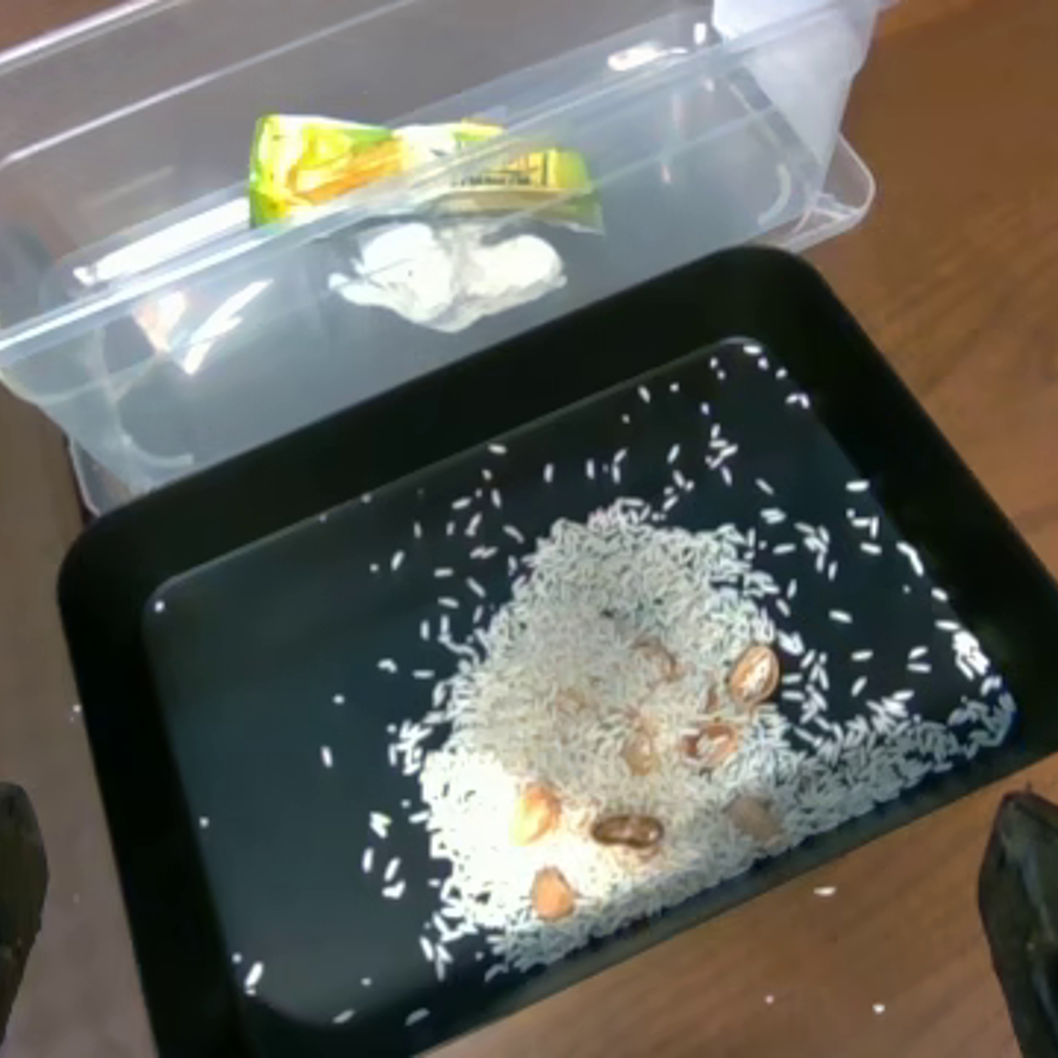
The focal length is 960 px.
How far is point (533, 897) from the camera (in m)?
0.275
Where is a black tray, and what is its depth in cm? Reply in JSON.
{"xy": [230, 603], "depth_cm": 32.9}
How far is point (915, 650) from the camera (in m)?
0.292
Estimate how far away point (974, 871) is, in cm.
26.6
